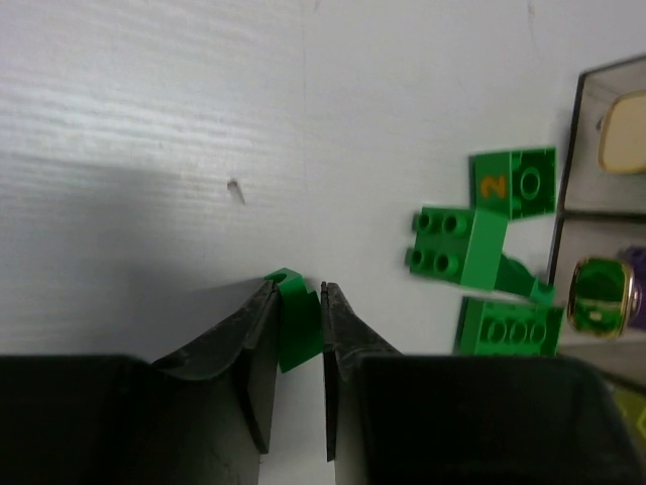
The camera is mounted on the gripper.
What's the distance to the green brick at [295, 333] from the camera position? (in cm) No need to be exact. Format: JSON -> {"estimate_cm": 14}
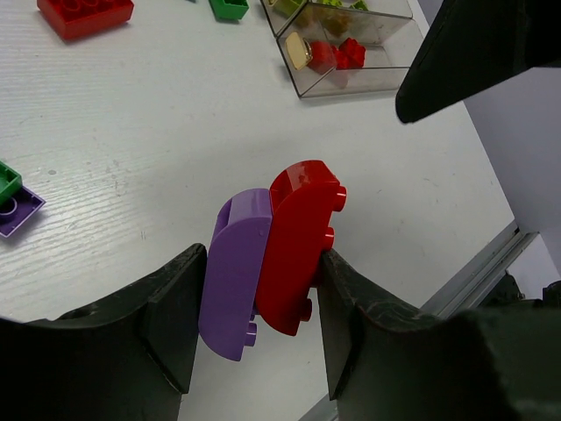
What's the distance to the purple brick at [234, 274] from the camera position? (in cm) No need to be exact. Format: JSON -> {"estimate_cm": 12}
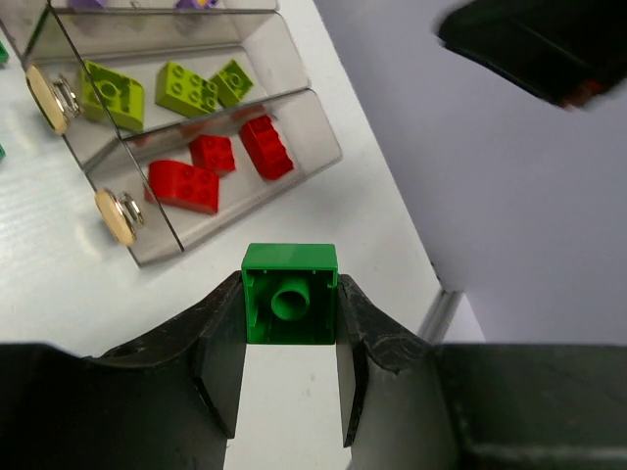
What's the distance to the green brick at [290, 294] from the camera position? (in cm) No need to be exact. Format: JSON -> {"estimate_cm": 14}
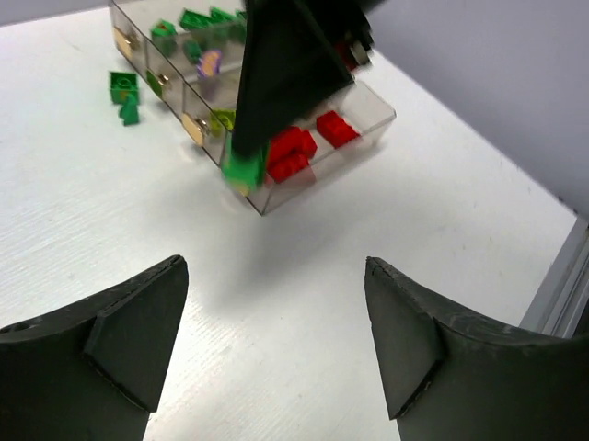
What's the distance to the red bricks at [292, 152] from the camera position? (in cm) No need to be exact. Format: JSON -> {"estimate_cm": 44}
